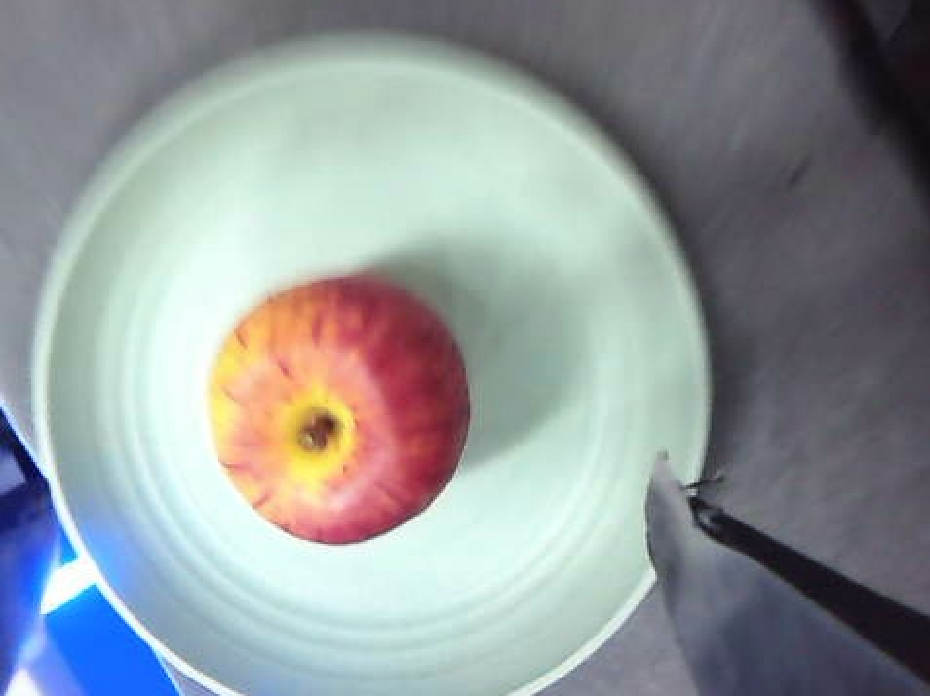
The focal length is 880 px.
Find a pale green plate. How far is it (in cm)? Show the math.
Position in the image: (539, 260)
Opposite edges: (32, 384), (708, 384)
Size in pixels = 708 - 32 = 676 px
Actual size: about 20.3 cm
Depth = focal length * actual size / size in pixels = 880 * 20.3 / 676 = 26.4 cm
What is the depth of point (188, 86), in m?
0.284
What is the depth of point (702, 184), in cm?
26.8
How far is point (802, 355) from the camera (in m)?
0.270
